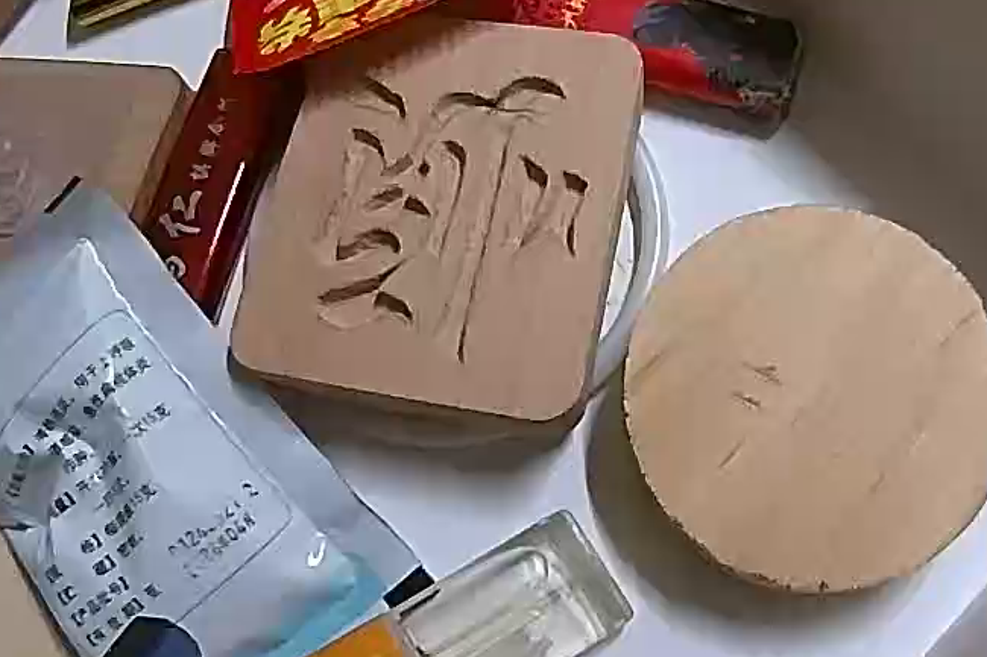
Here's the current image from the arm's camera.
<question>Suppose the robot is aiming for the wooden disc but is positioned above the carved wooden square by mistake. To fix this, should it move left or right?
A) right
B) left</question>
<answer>A</answer>
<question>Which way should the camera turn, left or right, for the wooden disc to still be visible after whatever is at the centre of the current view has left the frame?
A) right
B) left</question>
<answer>A</answer>
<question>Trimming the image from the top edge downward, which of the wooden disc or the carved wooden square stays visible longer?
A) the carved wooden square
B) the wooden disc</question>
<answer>B</answer>
